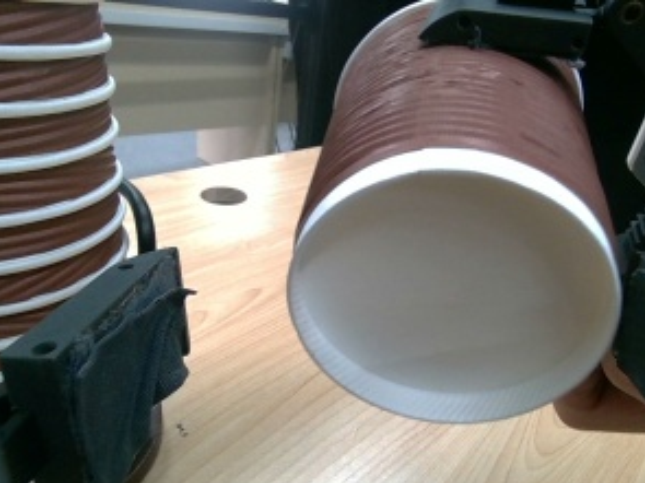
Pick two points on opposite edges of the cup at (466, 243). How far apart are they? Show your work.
Real span ≈ 8.4 cm
Opposite edges: (416, 416), (520, 59)
Span in pixels = sqrt((520 - 416)^2 + (416 - 59)^2) = 372 px
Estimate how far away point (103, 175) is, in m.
0.165
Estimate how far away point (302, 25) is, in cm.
154.9
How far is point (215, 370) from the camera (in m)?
0.291
